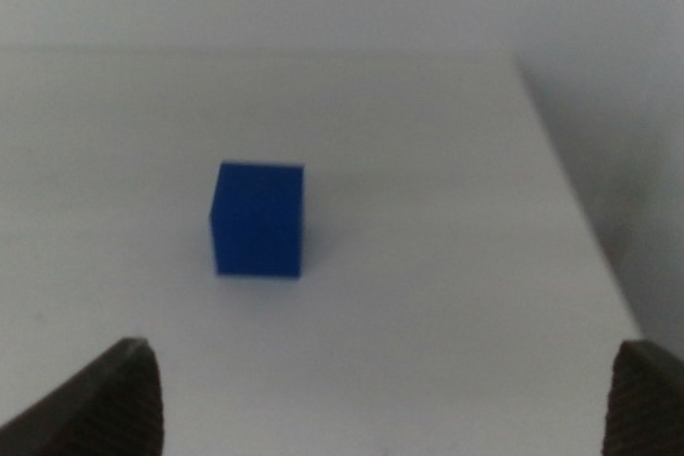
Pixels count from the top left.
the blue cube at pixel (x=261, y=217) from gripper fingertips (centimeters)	30
